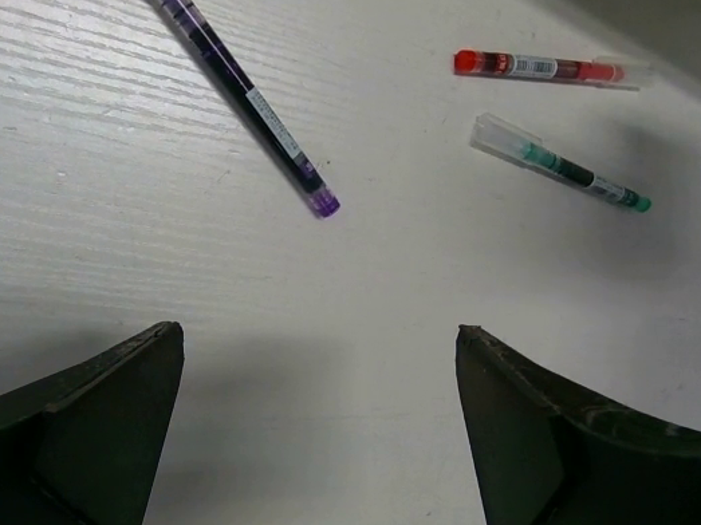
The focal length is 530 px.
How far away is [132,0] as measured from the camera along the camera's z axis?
0.178 m

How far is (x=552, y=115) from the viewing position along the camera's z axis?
0.282 metres

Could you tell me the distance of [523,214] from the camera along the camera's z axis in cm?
28.2

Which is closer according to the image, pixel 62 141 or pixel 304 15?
pixel 62 141

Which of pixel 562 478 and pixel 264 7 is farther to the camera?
pixel 264 7

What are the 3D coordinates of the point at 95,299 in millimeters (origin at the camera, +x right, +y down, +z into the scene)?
(-91, 13, 184)

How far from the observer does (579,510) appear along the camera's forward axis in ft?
0.241

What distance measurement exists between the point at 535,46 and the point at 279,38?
0.140 meters

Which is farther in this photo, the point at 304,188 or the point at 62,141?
the point at 304,188

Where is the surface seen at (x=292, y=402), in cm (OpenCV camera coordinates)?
(-2.5, 6.1, 22.9)

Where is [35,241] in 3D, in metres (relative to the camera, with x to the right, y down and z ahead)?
(-0.106, -0.007, 0.172)

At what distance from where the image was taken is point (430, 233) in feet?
0.830

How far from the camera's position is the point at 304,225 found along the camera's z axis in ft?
0.723

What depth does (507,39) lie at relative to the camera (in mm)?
261

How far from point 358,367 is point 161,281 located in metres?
0.098

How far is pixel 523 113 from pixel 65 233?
21.9 cm

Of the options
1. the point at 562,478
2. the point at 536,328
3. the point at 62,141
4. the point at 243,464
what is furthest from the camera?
the point at 536,328

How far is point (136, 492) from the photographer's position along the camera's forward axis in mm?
115

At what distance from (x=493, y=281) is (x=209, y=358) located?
151mm

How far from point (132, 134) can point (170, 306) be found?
0.064 m

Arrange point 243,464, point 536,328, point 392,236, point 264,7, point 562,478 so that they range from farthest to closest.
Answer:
point 536,328 > point 392,236 > point 243,464 > point 264,7 > point 562,478

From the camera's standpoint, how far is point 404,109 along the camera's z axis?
0.237m

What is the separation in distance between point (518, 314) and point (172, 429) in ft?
0.615
